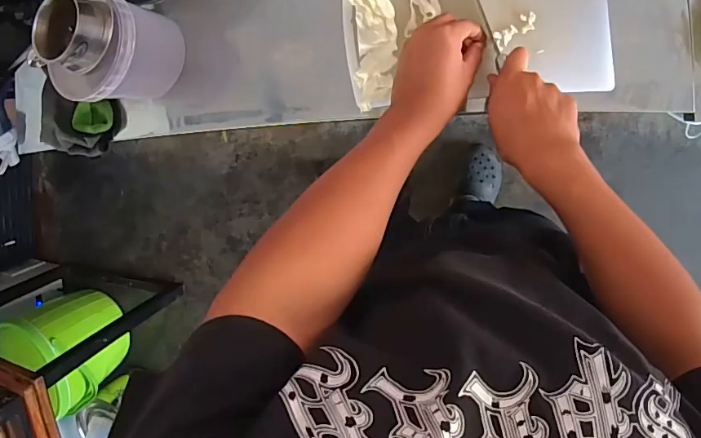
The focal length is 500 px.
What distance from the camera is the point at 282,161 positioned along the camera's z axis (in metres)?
1.425

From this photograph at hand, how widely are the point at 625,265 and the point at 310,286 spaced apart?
25.0cm

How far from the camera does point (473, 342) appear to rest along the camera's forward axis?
290 mm

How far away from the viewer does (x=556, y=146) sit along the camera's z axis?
0.417 m

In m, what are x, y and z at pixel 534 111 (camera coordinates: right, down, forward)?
(0.170, -0.101, 0.437)

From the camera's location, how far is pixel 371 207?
40.4cm

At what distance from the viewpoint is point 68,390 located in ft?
4.101

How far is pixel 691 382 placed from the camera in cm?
29.7

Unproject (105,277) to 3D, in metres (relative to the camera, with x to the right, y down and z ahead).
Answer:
(-0.884, 0.209, 1.630)

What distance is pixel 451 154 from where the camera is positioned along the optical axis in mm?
1315

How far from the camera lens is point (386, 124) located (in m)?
0.447

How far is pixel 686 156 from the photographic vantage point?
1.167 metres

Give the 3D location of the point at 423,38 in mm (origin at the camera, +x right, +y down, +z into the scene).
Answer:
(66, -173, 456)
